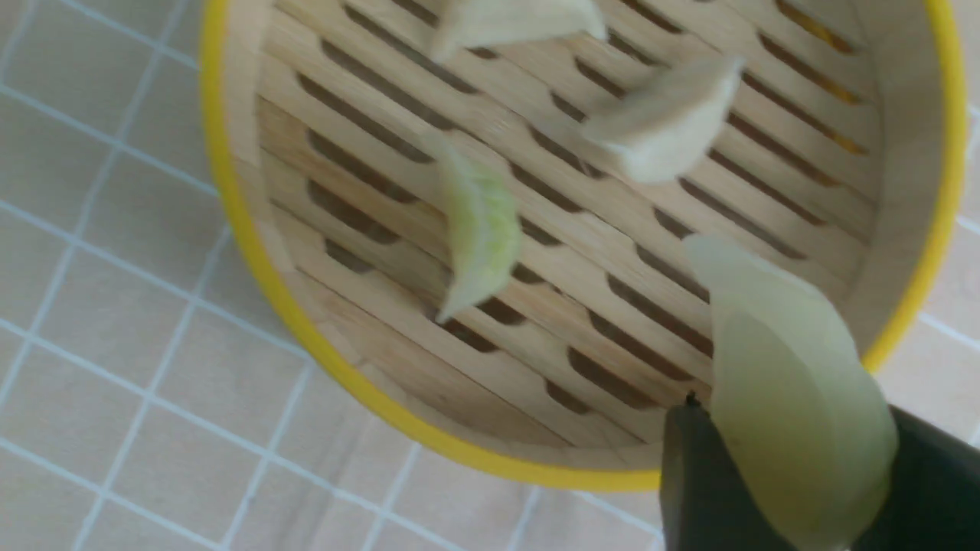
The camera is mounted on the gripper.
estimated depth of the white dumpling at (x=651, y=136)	21 cm
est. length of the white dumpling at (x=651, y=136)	5 cm
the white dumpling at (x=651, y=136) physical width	3 cm
